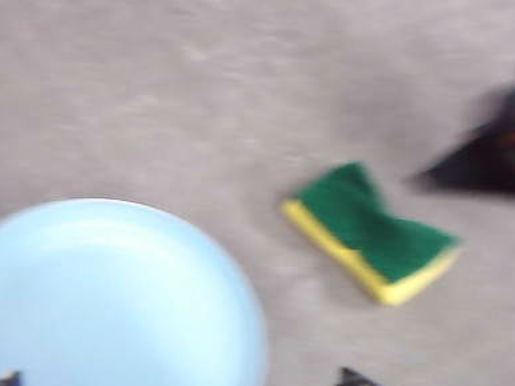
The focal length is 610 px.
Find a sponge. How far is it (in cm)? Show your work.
Position in the image: (370, 229)
Edge pixels: (316, 178), (431, 282)
Span in the image = √((431 - 316)² + (282 - 178)²) = 155 px
Actual span ≈ 11.3 cm
Depth = focal length · actual span / span in the image = 610 · 11.3 / 155 = 44.5 cm
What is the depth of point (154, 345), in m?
0.392
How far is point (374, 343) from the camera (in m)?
0.420
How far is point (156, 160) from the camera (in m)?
0.485
